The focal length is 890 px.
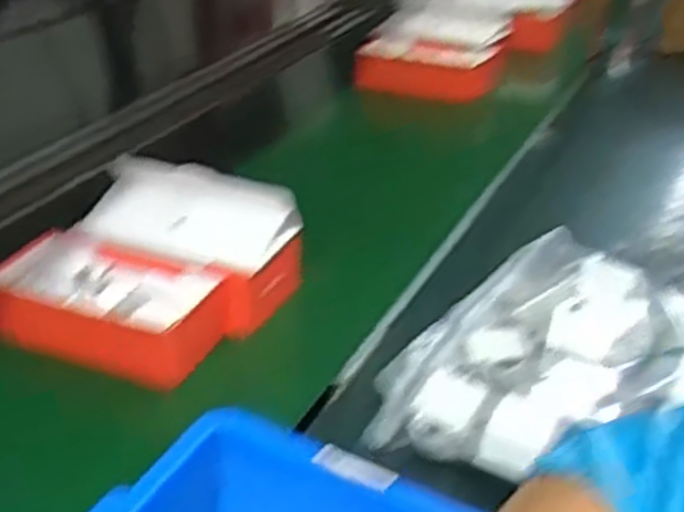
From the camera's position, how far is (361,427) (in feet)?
2.006

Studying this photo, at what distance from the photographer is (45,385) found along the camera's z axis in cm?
77.0

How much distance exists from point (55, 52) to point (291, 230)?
59.68 inches

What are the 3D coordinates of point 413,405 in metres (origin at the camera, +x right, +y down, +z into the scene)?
(0.047, 0.101, 0.608)

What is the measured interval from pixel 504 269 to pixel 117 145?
51.4 cm

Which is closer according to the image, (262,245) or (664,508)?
(664,508)

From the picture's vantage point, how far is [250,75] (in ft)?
4.061

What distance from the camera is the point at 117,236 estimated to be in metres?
0.745

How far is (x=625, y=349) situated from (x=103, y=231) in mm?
421

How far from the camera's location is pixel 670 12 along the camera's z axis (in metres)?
1.427

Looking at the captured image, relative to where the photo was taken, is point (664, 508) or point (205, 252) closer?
point (664, 508)

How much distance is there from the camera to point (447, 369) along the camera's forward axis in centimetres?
62.2

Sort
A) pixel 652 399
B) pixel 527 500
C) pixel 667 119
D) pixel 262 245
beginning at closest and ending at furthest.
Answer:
pixel 527 500 < pixel 652 399 < pixel 262 245 < pixel 667 119

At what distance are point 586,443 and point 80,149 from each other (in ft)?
2.524

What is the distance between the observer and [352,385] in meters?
0.651

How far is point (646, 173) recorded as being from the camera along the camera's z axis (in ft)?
4.341

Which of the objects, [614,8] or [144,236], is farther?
[614,8]

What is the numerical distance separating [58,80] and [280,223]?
1.510m

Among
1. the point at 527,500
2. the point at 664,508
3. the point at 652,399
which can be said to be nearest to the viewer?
the point at 664,508

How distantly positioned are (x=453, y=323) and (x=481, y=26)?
71.9 cm

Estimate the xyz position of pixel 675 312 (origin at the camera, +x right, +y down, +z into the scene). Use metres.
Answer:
(0.225, 0.039, 0.639)

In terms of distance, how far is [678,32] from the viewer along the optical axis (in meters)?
1.428

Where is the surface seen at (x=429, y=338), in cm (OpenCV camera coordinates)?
(6.2, 6.0, 66.3)
